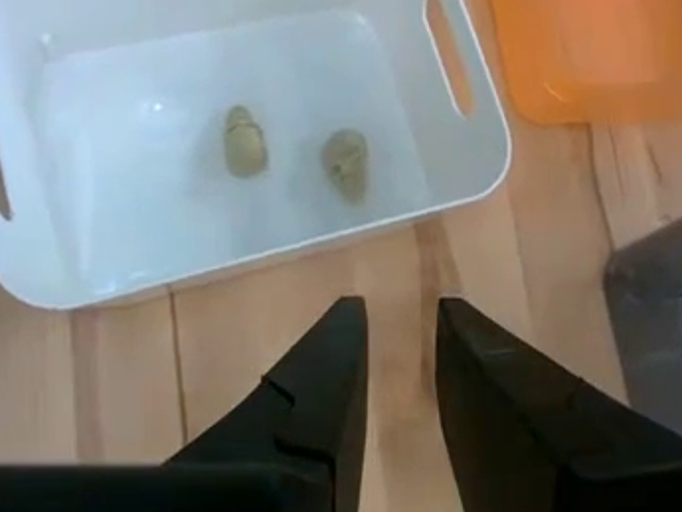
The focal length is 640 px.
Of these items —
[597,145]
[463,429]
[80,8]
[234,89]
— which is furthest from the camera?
[597,145]

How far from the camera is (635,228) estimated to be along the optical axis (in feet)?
1.138

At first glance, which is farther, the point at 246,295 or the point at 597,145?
the point at 597,145

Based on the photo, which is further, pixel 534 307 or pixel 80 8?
pixel 534 307

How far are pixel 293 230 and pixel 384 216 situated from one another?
4.5cm

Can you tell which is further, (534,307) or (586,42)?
(586,42)

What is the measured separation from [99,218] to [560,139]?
0.241 m

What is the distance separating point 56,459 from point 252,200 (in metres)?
0.140

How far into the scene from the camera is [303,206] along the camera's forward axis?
31.0 cm

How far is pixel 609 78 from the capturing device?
0.361m

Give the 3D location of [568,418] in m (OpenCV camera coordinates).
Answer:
(0.024, 0.017, 0.067)

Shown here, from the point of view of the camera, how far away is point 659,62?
14.52 inches

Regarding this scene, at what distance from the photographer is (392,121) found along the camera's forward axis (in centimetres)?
32.7

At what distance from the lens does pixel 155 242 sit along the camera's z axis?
0.972 ft

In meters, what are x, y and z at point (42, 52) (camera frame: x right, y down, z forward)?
(-0.137, -0.094, 0.293)

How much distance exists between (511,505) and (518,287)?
0.865ft

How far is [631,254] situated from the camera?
321mm

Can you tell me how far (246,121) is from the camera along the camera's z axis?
0.302 meters

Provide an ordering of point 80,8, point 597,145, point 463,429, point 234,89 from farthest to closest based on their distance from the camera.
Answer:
point 597,145
point 234,89
point 80,8
point 463,429

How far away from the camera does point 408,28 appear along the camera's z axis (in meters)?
0.304

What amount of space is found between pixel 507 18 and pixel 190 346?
233 millimetres

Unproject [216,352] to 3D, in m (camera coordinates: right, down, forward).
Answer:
(-0.057, 0.044, 0.297)

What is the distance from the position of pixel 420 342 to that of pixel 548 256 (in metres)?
0.084
